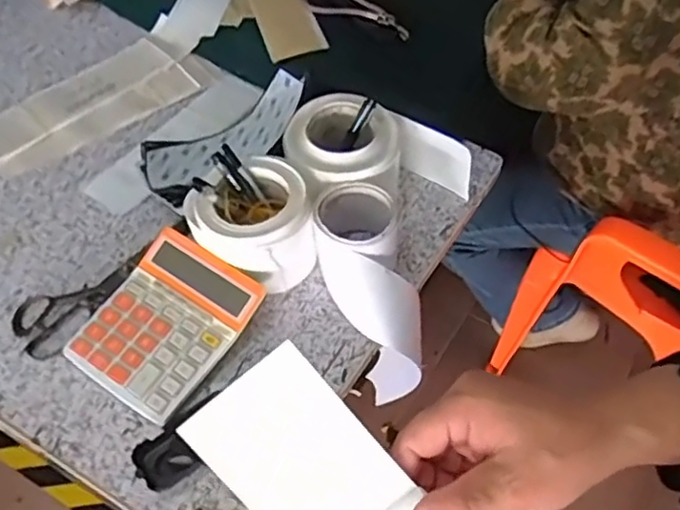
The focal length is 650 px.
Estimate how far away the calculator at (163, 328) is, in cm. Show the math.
Endpoints: (223, 261), (110, 394)
Actual size ~ 18.4 cm
Size in pixels = sqrt((223 - 110)**2 + (394 - 261)**2) = 175 px
Depth = focal length * actual size / size in pixels = 650 * 18.4 / 175 = 68.3 cm
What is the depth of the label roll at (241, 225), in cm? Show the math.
Endpoints: (267, 156), (267, 294)
Actual size ~ 15.2 cm
Size in pixels = 294 - 156 = 138 px
Depth = focal length * actual size / size in pixels = 650 * 15.2 / 138 = 71.6 cm
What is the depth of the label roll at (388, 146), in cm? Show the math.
Endpoints: (282, 149), (469, 149)
Actual size ~ 22.2 cm
Size in pixels = 469 - 282 = 187 px
Depth = focal length * actual size / size in pixels = 650 * 22.2 / 187 = 77.2 cm
